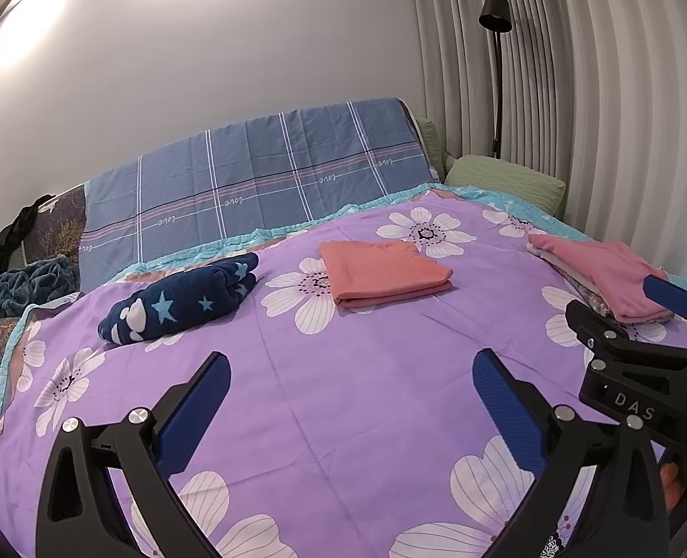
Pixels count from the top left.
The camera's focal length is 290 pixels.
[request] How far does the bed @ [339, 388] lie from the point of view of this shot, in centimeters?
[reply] 32 centimeters.
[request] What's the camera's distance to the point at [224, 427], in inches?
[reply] 11 inches.
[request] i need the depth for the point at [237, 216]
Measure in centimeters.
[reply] 94 centimeters.
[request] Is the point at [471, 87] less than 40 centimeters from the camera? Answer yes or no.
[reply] No.
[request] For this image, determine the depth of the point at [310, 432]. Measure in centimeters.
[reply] 28 centimeters.
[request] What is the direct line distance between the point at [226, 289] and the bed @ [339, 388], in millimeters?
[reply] 260 millimeters.
